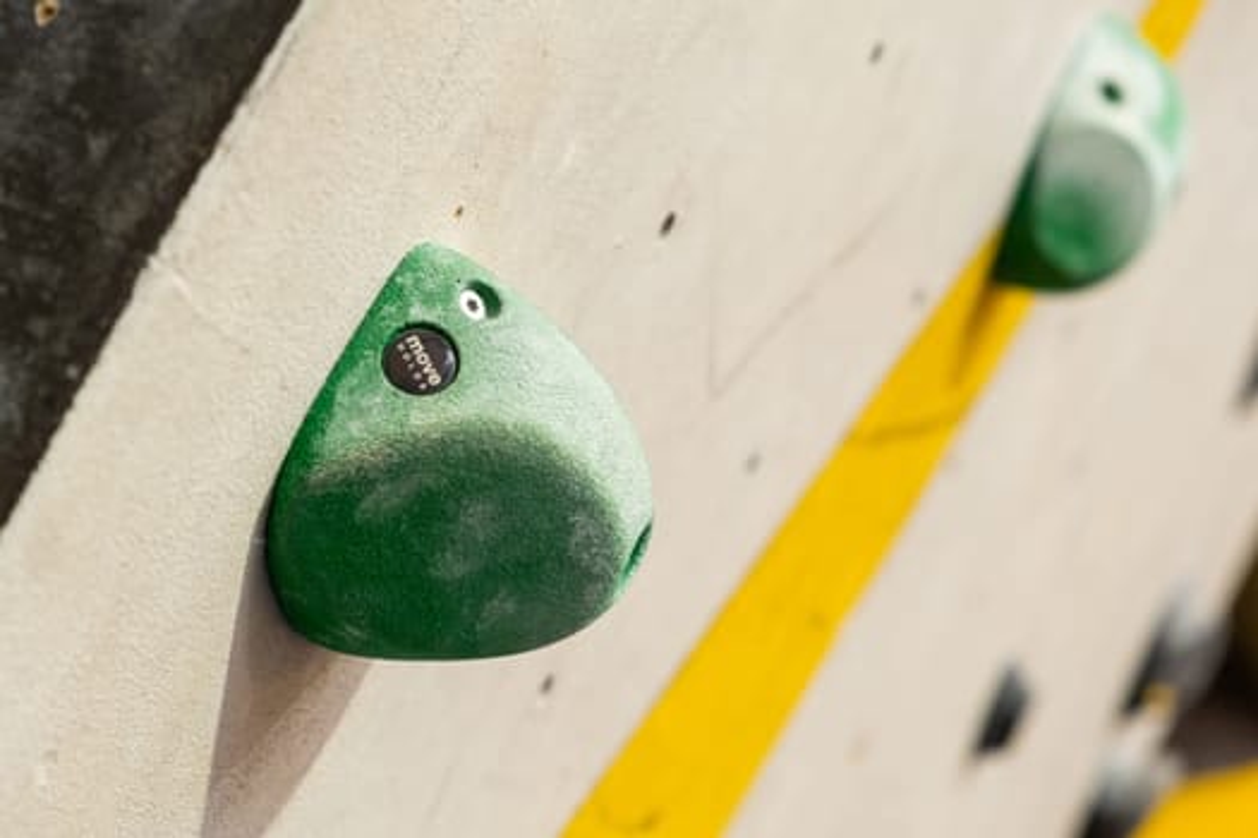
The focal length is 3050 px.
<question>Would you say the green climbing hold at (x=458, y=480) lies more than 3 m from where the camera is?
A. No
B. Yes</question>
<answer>A. No</answer>
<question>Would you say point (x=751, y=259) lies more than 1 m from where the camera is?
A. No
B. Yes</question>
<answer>B. Yes</answer>
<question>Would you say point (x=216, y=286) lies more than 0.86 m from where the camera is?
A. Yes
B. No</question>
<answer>A. Yes</answer>
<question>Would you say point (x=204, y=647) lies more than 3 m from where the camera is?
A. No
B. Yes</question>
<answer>A. No</answer>
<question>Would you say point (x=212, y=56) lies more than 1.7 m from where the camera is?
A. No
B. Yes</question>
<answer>A. No</answer>
